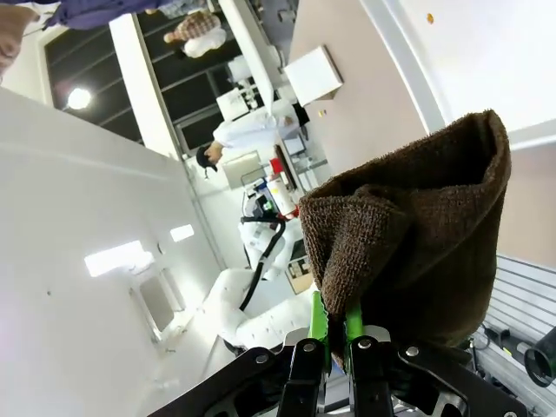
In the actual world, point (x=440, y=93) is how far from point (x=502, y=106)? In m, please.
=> 0.11
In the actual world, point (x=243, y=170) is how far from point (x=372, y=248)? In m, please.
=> 6.05
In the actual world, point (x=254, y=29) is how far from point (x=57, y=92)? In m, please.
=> 5.21
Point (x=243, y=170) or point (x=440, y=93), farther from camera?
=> point (x=243, y=170)
